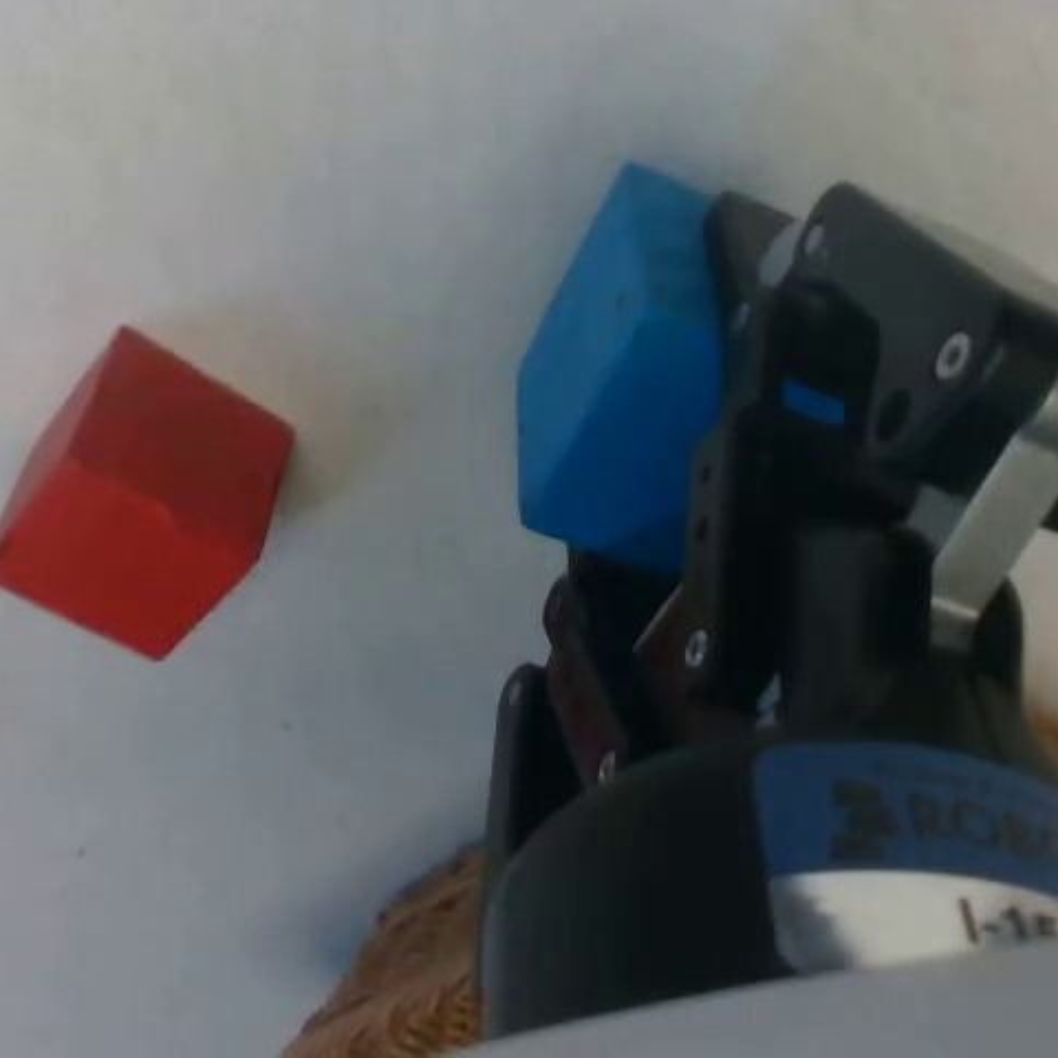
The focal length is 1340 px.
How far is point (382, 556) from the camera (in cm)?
37.5
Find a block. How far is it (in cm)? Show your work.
Pixel: (137, 516)
Edges: (83, 627), (209, 377)
Size in pixels = √((209 - 83)² + (627 - 377)²) = 280 px
True size ≈ 6.8 cm
Depth = focal length × true size / size in pixels = 1340 × 6.8 / 280 = 32.5 cm
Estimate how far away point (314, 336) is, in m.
0.32
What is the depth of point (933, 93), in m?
0.27
